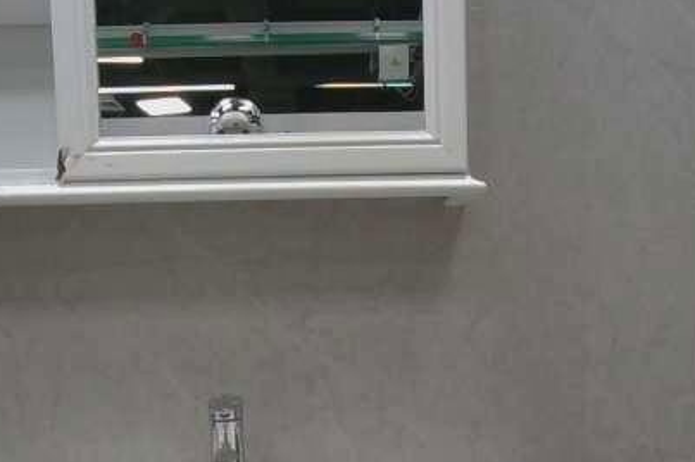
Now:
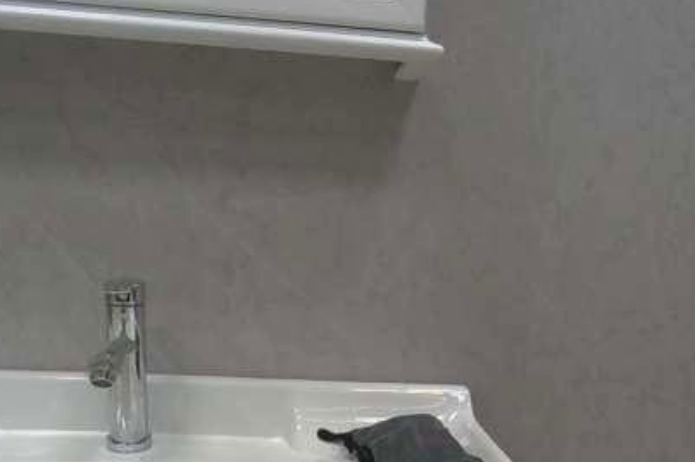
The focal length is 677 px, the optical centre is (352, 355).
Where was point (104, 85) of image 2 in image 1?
[199, 235]
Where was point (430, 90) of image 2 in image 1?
[476, 213]
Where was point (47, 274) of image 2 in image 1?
[157, 396]
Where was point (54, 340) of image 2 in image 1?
[164, 451]
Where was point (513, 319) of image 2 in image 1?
[568, 406]
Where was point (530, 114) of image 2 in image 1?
[567, 225]
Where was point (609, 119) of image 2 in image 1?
[639, 222]
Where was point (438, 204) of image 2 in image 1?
[492, 309]
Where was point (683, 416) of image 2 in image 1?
out of view
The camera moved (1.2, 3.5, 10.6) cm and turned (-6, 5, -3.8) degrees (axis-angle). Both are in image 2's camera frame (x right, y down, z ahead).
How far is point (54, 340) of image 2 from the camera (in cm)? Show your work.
In image 1: (164, 451)
Lens distortion: small
Corrected for the turn = (164, 451) rotated by (6, -5, 3.8) degrees = (97, 366)
Parallax in x = 97 - 54 = 43 px
Pixels from centre = 97 - 352 = -255 px
Depth = (focal length × move right - pixels from centre × move ahead) / parallax = (677 × 1.2 - (-255) × 10.6) / 43 = (812.4 - (-2703)) / 43 = 3515.4 / 43 = 81.8 cm
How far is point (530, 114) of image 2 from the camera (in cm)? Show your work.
In image 1: (567, 225)
Lens distortion: small
Corrected for the turn = (567, 225) rotated by (6, -5, 3.8) degrees = (518, 167)
Parallax in y = 167 - 114 = 53 px
Pixels from centre = 167 - 355 = -188 px
Depth = (focal length × move down - pixels from centre × move ahead) / parallax = (677 × 3.5 - (-188) × 10.6) / 53 = (2369.5 - (-1992.8)) / 53 = 4362.3 / 53 = 82.3 cm
